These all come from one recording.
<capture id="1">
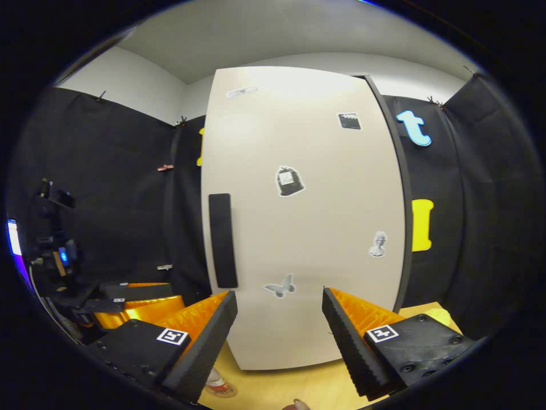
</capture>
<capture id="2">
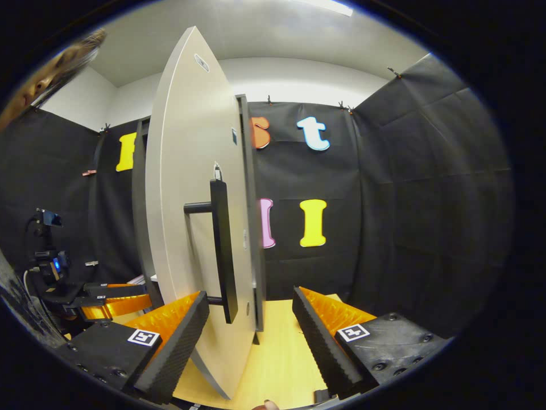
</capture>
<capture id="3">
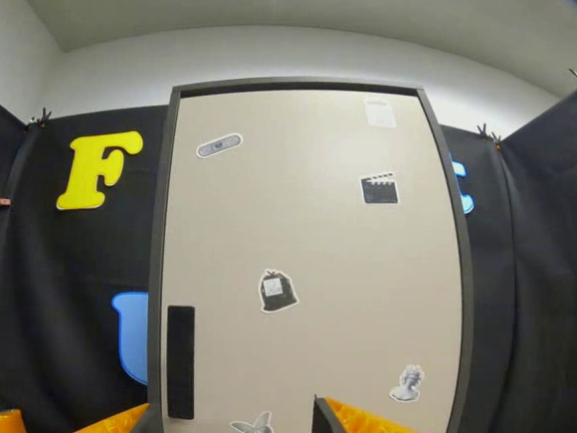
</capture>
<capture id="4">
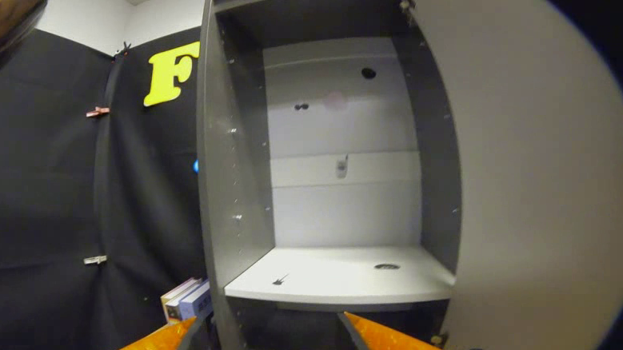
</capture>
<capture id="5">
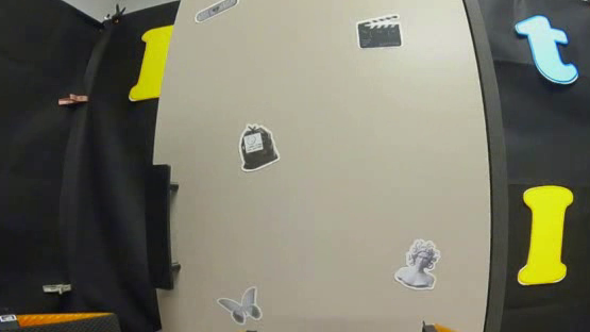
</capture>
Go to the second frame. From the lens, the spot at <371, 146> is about nine hundred fourteen millimetres away.
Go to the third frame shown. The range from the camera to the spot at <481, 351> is eight hundred nineteen millimetres.
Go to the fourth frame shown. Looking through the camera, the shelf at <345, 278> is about three hundred sixty-seven millimetres away.
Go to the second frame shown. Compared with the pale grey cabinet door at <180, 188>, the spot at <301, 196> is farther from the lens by eight hundred twenty-eight millimetres.
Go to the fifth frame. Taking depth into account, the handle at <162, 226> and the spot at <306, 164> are one hundred fifty-four millimetres apart.
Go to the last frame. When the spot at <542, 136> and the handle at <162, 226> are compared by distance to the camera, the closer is the handle at <162, 226>.
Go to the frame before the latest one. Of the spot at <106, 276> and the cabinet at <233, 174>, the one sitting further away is the spot at <106, 276>.
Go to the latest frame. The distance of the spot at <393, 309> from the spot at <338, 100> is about two hundred two millimetres.
